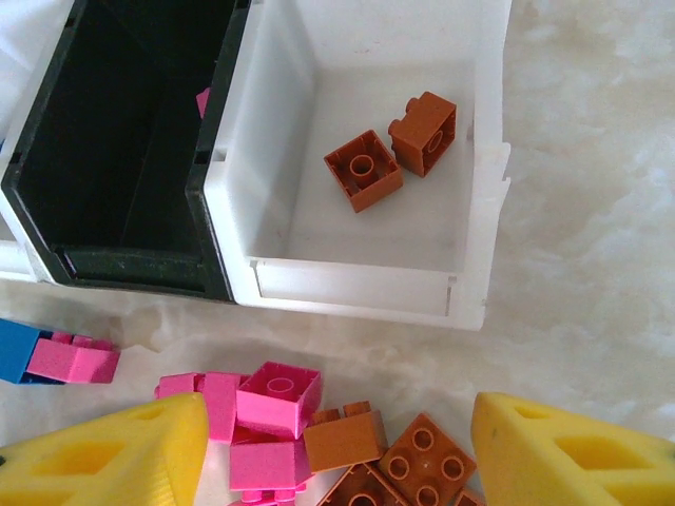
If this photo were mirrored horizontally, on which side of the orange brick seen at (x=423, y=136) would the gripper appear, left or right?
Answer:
right
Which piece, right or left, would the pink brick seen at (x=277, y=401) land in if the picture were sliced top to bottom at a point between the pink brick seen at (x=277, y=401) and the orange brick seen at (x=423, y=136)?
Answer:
left
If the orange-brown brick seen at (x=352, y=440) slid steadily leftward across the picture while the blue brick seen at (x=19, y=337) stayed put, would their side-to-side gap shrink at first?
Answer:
yes
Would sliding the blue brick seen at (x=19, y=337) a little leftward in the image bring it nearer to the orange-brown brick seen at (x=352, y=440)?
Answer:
no
